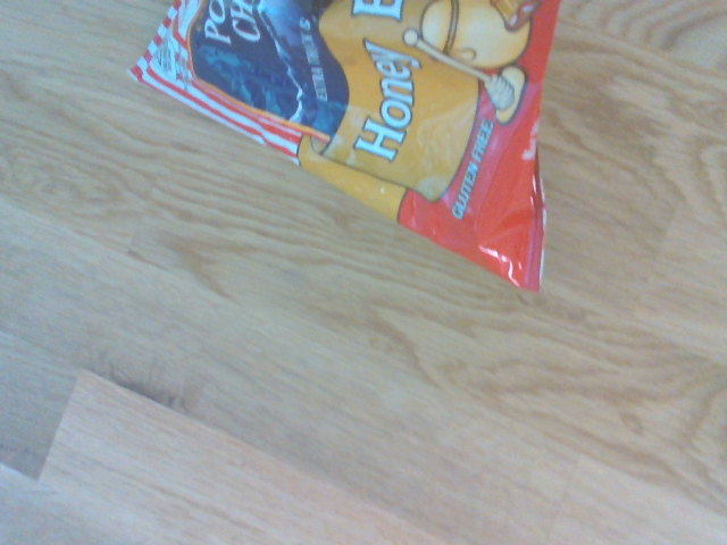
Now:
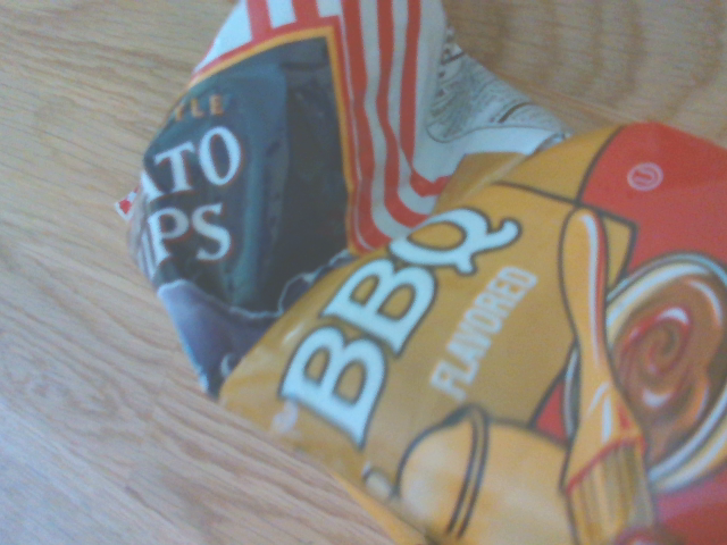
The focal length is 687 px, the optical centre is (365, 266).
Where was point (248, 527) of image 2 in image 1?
[230, 262]
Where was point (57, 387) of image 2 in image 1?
[64, 185]
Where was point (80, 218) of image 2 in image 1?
[87, 56]
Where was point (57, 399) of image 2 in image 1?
[64, 193]
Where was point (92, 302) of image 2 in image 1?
[98, 117]
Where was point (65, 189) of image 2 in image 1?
[74, 35]
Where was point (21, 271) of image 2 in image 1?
[30, 99]
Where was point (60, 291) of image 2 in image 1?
[68, 111]
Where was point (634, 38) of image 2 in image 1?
out of view
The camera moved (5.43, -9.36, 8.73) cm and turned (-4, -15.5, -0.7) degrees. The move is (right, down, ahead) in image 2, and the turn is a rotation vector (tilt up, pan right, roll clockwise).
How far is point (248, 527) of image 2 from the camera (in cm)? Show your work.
Same point in image 1: (230, 262)
Lens distortion: small
With the camera's turn undone = (230, 262) rotated by (4, 15.5, 0.7) degrees = (418, 214)
Disparity in y = 214 − 527 = -313 px
Pixels from centre = 214 − 266 = -52 px
Depth = (focal length × move down − pixels from centre × move ahead) / disparity = (687 × (-9.36) − (-52) × 8.73) / (-313) = (-6430.32 − (-453.96)) / (-313) = -5976.36 / (-313) = 19.1 cm
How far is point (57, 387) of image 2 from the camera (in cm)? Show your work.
Same point in image 1: (64, 185)
Lens distortion: small
With the camera's turn undone = (64, 185) rotated by (4, 15.5, 0.7) degrees = (266, 141)
Disparity in y = 141 − 387 = -246 px
Pixels from centre = 141 − 266 = -125 px
Depth = (focal length × move down − pixels from centre × move ahead) / disparity = (687 × (-9.36) − (-125) × 8.73) / (-246) = (-6430.32 − (-1091.25)) / (-246) = -5339.07 / (-246) = 21.7 cm
